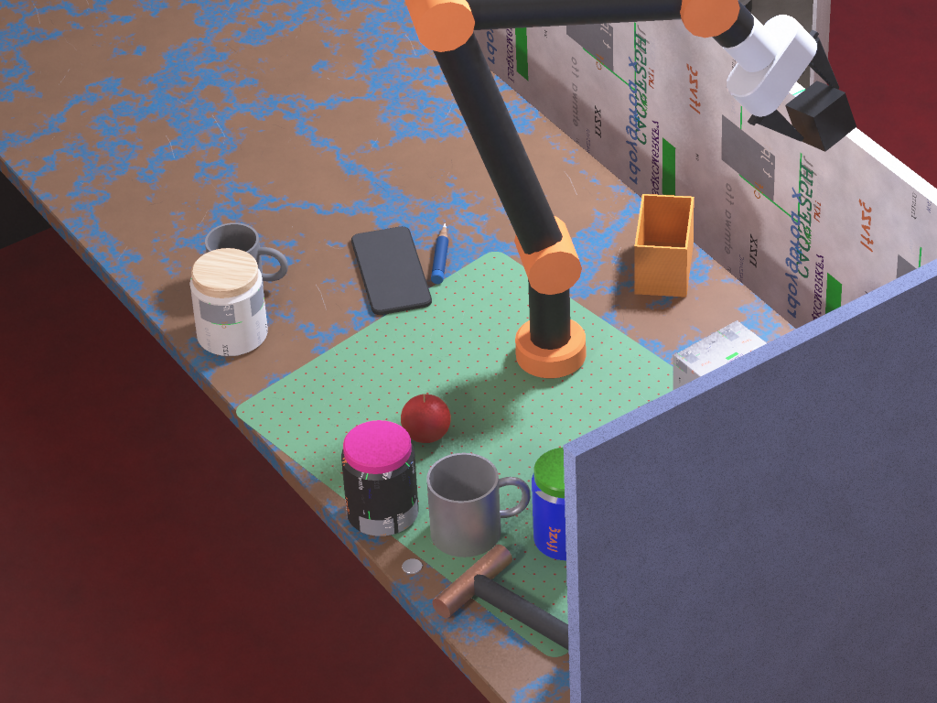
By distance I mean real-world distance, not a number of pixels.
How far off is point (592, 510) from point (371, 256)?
1.022 metres

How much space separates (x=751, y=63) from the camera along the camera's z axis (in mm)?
3459

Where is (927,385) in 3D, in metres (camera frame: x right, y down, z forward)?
(0.481, 0.036, 3.140)

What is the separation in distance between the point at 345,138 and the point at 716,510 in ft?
3.953

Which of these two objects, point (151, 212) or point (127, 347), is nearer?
point (151, 212)

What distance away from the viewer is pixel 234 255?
12.233 ft

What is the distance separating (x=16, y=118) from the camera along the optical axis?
4145 mm

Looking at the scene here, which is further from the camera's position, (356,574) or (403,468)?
(356,574)

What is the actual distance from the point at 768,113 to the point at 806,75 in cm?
149.9

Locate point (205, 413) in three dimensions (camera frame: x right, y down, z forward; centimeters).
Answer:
(-40.6, 9.5, 463.0)

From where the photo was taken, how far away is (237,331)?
12.216 ft

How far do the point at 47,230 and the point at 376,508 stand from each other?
1670 millimetres

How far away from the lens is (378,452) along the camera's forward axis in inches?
135.60

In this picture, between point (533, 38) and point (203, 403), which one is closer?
point (533, 38)

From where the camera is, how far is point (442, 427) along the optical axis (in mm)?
3594

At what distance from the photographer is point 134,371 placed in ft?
15.453

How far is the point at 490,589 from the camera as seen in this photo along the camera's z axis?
3.402 meters
